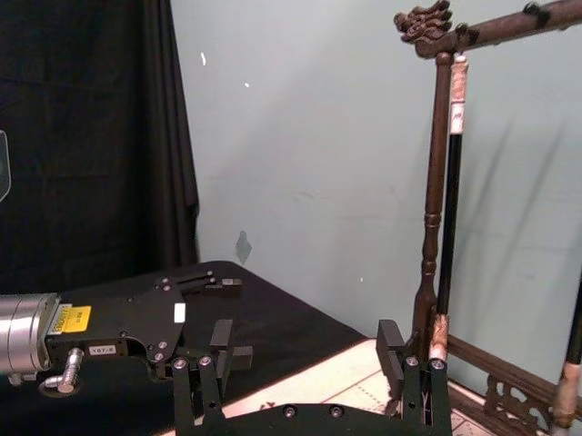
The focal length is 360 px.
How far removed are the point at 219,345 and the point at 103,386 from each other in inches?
13.41

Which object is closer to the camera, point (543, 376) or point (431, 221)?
point (431, 221)

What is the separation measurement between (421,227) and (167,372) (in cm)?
30.6

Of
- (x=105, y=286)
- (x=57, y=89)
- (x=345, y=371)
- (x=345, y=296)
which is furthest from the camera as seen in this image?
(x=57, y=89)

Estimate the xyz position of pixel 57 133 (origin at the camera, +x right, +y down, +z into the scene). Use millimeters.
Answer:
(-499, -185, 768)

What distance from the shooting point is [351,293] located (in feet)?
1.716

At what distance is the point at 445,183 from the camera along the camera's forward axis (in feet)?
0.912

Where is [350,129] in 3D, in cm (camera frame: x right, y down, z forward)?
(8.4, -12.0, 48.2)

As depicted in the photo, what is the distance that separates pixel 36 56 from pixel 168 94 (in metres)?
0.266

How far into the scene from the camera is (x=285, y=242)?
25.22 inches

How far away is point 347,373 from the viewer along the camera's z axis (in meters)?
0.417

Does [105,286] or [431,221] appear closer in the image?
[431,221]

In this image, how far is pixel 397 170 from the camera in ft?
1.414

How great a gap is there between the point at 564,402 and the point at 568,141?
7.95 inches

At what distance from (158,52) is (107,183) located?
1.110 ft

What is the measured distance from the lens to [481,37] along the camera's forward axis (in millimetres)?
236

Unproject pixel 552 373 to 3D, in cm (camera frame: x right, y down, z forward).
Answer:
(24.0, 14.2, 32.3)

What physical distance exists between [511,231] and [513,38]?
0.183 metres

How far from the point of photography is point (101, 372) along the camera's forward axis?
1.387 ft

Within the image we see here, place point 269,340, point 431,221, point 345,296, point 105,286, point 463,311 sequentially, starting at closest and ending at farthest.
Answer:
point 431,221 → point 463,311 → point 269,340 → point 345,296 → point 105,286

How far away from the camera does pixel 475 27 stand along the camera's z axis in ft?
0.776

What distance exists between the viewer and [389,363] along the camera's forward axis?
143 millimetres

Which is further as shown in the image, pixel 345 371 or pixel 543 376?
pixel 345 371
